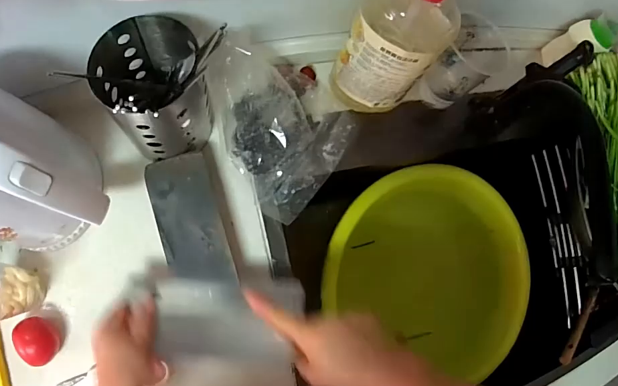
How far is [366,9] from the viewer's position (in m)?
0.368

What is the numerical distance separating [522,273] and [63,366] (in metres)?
0.679

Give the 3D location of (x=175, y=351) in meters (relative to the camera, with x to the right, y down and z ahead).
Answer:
(-0.141, 0.174, 0.409)

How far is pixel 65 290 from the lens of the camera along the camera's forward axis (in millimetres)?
418

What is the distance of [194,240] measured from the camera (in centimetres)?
42.2

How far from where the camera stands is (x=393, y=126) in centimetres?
59.4

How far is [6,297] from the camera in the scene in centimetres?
36.4

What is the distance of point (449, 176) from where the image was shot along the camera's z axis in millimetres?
587

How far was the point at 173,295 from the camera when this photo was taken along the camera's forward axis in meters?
0.403

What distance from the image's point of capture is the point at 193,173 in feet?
1.437

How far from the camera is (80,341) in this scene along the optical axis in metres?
0.406

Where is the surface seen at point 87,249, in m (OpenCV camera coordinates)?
(-0.260, 0.066, 0.433)

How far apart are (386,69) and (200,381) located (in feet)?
1.303

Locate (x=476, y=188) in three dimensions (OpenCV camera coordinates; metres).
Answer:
(0.261, -0.009, 0.601)
